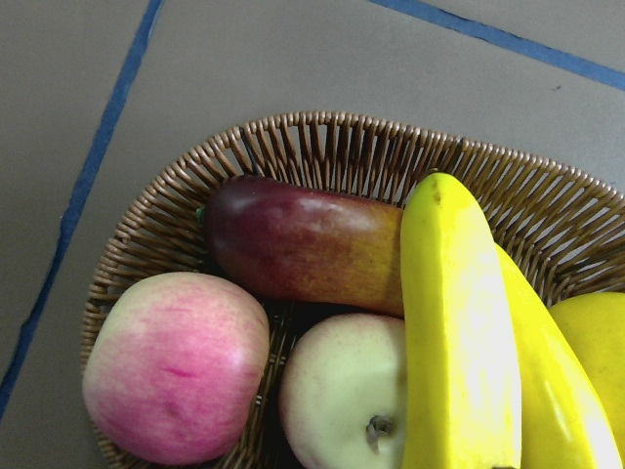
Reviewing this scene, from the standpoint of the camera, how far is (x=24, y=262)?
267mm

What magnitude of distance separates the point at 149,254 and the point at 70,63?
0.134m

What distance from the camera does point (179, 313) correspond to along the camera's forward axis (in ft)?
0.597

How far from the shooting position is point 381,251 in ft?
0.665

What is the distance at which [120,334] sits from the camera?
177 mm

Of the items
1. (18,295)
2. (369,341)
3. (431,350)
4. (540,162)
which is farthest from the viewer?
(18,295)

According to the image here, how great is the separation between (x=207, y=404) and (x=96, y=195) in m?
0.156

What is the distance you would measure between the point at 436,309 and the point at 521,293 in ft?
0.169

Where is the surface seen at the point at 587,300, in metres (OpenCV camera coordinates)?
(0.130, 0.032, 0.214)

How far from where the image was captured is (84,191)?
269mm

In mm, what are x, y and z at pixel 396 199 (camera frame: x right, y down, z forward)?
(47, -19, 255)

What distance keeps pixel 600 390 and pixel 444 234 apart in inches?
3.79

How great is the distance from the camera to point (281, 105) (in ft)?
0.885

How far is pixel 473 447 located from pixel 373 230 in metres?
0.094

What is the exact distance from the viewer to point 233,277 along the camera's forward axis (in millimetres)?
213

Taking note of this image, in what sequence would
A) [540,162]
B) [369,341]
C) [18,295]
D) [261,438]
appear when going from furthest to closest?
[18,295] > [261,438] > [540,162] > [369,341]

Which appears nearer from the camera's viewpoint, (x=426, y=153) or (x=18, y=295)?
(x=426, y=153)

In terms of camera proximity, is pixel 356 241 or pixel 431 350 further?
pixel 356 241

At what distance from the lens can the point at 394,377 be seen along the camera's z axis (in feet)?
0.605

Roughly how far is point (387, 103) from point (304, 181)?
0.071 metres

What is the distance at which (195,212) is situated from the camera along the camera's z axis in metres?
0.240

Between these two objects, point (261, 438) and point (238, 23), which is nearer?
point (261, 438)

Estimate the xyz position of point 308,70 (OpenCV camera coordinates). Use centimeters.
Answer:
(-0.3, -9.7, 27.1)
